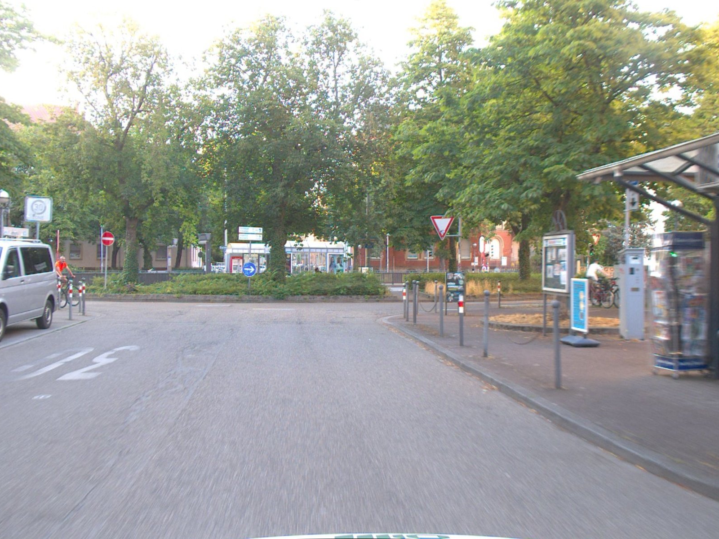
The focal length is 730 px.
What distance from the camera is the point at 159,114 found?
29691mm

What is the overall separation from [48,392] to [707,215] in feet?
27.5

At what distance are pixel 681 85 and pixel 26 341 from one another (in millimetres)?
13830

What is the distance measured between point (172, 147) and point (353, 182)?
365 inches

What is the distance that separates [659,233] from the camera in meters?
9.56

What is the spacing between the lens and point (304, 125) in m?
27.8

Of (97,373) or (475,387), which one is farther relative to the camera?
(97,373)

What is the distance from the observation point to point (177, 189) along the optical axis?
34444 mm

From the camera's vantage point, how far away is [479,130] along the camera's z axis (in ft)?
62.4

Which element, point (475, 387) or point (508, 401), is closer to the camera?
point (508, 401)

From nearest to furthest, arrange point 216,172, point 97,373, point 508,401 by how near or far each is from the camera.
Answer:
point 508,401 → point 97,373 → point 216,172

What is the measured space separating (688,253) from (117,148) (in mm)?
27634

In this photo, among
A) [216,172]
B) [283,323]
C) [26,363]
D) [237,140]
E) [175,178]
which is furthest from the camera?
[216,172]

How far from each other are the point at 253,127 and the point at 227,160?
2.11m

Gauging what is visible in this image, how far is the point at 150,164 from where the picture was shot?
95.8 ft

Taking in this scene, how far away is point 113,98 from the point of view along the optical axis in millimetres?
29057

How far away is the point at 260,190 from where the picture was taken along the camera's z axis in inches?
1251

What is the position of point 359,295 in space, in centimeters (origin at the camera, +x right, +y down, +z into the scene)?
(-2, 109, 3133)

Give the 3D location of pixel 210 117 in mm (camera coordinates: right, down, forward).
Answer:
(-6910, -6757, 33682)

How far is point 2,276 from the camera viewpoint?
14.3 metres

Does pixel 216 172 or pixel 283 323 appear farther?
pixel 216 172

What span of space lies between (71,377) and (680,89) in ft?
41.2

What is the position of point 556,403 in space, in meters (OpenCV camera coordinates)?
(2.12, 1.37, 7.84)
